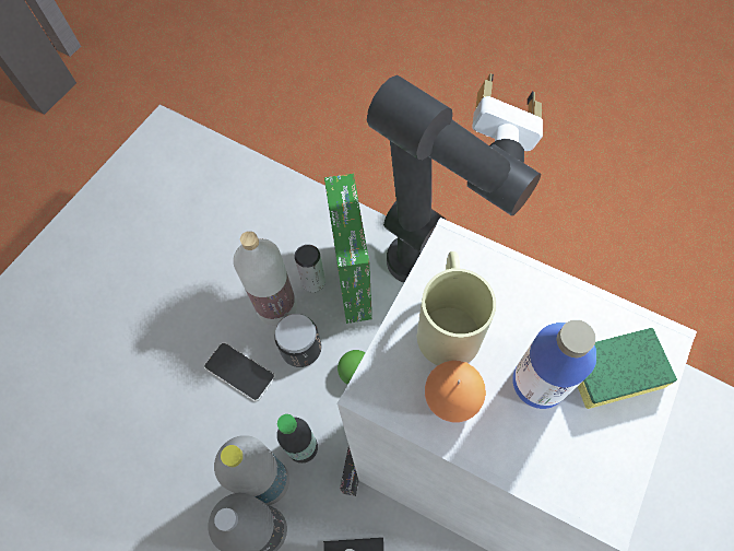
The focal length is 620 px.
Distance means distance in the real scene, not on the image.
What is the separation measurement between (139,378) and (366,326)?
0.483 meters

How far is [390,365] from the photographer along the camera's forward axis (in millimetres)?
652

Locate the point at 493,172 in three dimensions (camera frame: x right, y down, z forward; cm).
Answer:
(20.4, -16.7, 98.9)

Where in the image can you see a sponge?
(627,368)

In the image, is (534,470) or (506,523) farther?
(506,523)

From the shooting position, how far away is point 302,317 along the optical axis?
1.241 m

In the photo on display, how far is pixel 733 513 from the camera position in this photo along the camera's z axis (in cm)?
115.4

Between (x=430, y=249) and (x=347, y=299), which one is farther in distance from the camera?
(x=347, y=299)

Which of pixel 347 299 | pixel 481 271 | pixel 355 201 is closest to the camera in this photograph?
pixel 481 271

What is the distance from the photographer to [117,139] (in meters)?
2.347

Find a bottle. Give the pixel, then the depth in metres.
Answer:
[251, 469], 0.961 metres

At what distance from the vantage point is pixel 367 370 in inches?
25.63

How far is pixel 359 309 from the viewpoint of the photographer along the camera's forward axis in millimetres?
1283

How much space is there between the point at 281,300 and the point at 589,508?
30.82 inches

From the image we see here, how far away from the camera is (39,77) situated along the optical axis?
2303 millimetres

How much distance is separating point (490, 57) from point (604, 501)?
221.6 cm

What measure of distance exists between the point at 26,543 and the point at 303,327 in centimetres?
64.0

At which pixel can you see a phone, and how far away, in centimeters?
(239, 372), 129.3 centimeters

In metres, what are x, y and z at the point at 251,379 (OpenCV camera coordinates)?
(-0.237, 0.215, 1.285)

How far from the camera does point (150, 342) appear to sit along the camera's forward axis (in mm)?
1335
